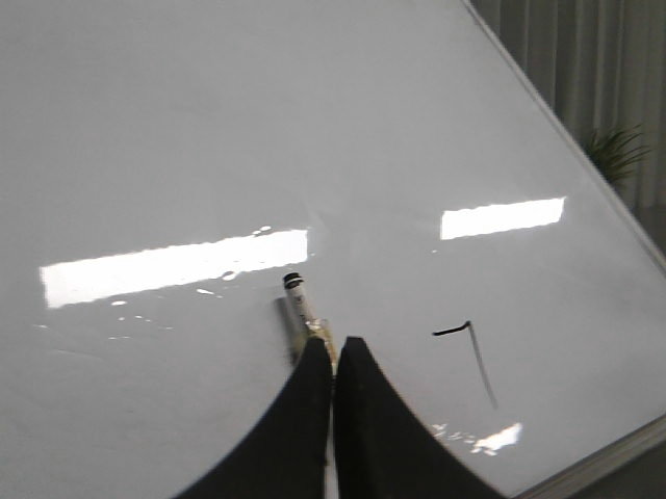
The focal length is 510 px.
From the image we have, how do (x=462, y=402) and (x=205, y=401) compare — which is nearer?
(x=205, y=401)

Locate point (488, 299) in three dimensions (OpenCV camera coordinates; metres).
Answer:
(0.144, 0.066, 0.478)

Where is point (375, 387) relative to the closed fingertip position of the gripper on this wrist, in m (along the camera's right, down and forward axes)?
(0.008, -0.005, -0.026)

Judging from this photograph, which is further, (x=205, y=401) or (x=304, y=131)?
(x=304, y=131)

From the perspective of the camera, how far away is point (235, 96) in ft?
1.59

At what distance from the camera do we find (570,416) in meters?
0.44

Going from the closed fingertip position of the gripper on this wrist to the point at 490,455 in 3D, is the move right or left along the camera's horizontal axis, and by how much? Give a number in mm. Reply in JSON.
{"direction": "right", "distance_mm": 120}

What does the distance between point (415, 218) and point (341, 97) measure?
15.6 cm

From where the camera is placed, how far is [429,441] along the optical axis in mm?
76

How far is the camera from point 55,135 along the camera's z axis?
1.282ft

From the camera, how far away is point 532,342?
47.0 centimetres

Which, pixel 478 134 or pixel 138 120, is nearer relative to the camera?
pixel 138 120

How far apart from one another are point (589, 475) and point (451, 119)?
383 millimetres

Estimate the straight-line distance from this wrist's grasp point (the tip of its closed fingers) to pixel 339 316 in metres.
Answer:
0.29

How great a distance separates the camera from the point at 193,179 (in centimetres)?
41.8

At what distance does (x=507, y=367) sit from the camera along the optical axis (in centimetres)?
44.5

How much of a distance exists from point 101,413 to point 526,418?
32.1cm

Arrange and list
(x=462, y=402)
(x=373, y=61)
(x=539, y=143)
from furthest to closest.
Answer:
1. (x=539, y=143)
2. (x=373, y=61)
3. (x=462, y=402)

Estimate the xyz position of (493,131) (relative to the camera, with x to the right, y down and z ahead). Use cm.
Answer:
(19.3, -11.8, 62.2)

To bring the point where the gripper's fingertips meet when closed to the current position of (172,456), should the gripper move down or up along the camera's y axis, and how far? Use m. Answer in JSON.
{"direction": "down", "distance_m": 0.104}

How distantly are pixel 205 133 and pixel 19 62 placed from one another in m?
0.15

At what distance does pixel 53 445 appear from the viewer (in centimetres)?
28.9

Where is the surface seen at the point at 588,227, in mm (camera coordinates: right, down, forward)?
(292, -2, 593)

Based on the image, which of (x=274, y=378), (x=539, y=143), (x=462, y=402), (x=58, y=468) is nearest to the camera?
(x=58, y=468)

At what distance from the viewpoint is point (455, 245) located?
498 mm

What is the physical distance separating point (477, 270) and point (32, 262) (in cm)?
36.8

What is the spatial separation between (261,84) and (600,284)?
1.342 feet
